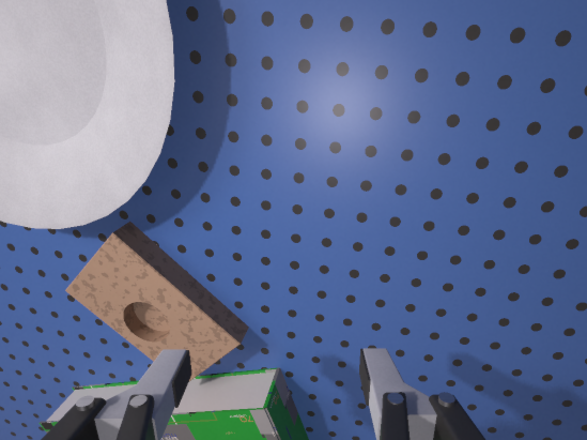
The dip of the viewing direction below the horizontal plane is 64°.
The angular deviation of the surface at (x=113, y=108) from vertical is 63°.
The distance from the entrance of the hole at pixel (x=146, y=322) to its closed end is 0.9cm.
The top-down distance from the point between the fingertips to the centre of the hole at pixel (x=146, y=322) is 8.2cm.
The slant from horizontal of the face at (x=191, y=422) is 0°.
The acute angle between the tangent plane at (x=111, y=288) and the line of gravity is 90°.
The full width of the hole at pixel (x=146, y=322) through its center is 2.5cm.
